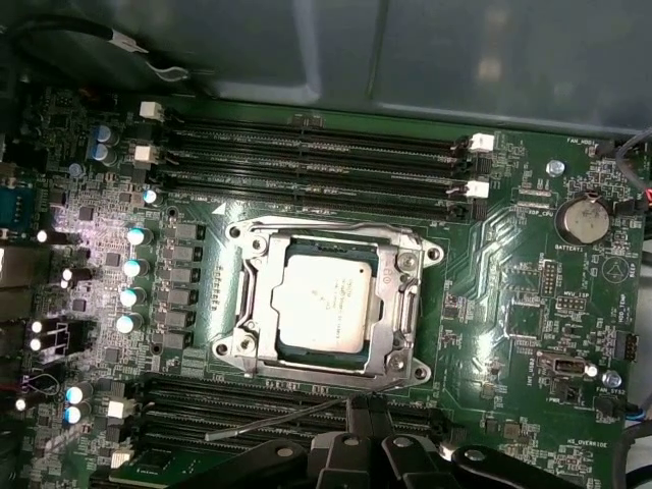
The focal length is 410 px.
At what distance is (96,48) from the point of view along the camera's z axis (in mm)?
159

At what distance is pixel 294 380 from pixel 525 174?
145mm

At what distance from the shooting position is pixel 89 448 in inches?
7.62

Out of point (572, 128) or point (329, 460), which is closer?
point (329, 460)

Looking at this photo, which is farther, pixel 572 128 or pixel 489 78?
pixel 572 128

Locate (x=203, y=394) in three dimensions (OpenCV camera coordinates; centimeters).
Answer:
(-5.7, 6.7, 19.0)

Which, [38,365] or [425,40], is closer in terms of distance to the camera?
[425,40]

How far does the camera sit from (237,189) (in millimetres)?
192

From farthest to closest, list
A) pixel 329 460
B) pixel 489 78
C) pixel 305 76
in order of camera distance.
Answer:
1. pixel 305 76
2. pixel 489 78
3. pixel 329 460

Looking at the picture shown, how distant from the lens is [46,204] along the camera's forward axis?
197 millimetres

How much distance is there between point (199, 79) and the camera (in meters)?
0.18

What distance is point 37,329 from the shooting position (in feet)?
0.60

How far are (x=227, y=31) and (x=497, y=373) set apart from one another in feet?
0.60

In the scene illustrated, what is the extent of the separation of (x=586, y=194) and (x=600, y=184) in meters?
0.01

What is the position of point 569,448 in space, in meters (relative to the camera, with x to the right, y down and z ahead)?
(0.114, 0.091, 0.184)

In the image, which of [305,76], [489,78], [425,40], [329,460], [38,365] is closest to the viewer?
[329,460]

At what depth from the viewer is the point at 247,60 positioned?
0.541ft

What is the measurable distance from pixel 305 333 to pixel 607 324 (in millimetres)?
140

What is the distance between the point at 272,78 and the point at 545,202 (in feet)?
0.45

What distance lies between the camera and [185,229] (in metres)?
0.19

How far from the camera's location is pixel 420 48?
0.13 metres

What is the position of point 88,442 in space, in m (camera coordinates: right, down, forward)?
(-0.114, 0.092, 0.194)

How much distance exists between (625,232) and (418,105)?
0.11 m
